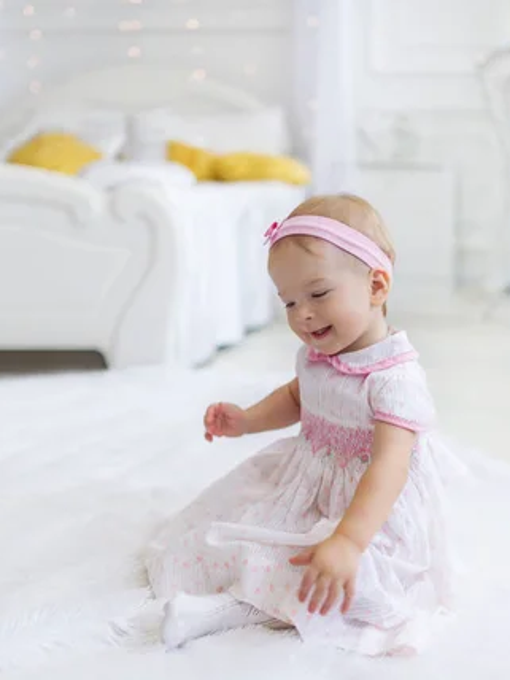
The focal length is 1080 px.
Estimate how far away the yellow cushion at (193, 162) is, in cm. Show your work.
Edge pixels: (166, 153), (212, 168)
Physical span: about 19.4 cm
Span in pixels = sqrt((212 - 166)^2 + (168 - 153)^2) = 48 px
Depth = focal length * physical span / span in pixels = 1080 * 19.4 / 48 = 436.5 cm
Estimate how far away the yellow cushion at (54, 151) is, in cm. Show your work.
Edge pixels: (20, 144), (100, 159)
Physical span: about 32.6 cm
Span in pixels = sqrt((100 - 20)^2 + (159 - 144)^2) = 81 px
Depth = focal length * physical span / span in pixels = 1080 * 32.6 / 81 = 434.7 cm
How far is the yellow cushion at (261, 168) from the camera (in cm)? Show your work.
Edge pixels: (212, 166), (310, 171)
Physical span: about 37.7 cm
Span in pixels = sqrt((310 - 212)^2 + (171 - 166)^2) = 98 px
Depth = focal length * physical span / span in pixels = 1080 * 37.7 / 98 = 415.5 cm
